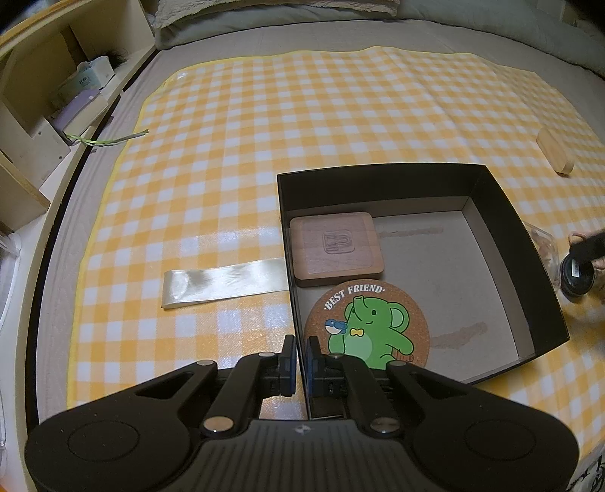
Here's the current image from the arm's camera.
Prompt: Need to know the nearer one: the square wooden coaster seen at <337, 244> or point <159, 63>.
Response: the square wooden coaster seen at <337, 244>

Prompt: Camera-to-black box seen at <507, 212> range?
Response: Maybe 19.4 cm.

Prompt: Would you say the pale ribbon strip seen at <223, 282> lies more than 50 cm from where the camera is? (Y/N)
Response: N

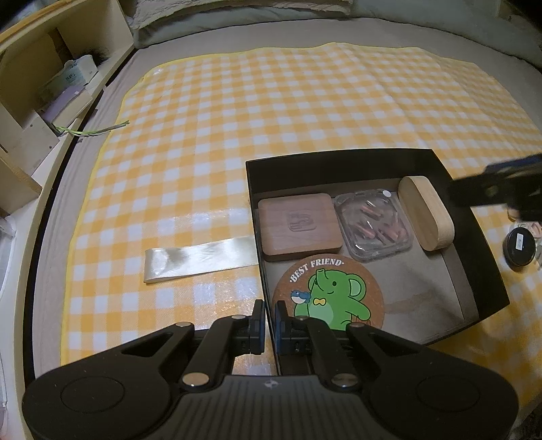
Prompt: Need to know the nearer one: the yellow checked cloth seen at <236, 135> or point <176, 200>.
Response: point <176, 200>

Prompt: Camera-to-point <67, 301> range?
Response: Maybe 21.5 cm.

Prompt: Would you say point <361, 113> lies more than 20 cm from where the camera is? (Y/N)
Response: Y

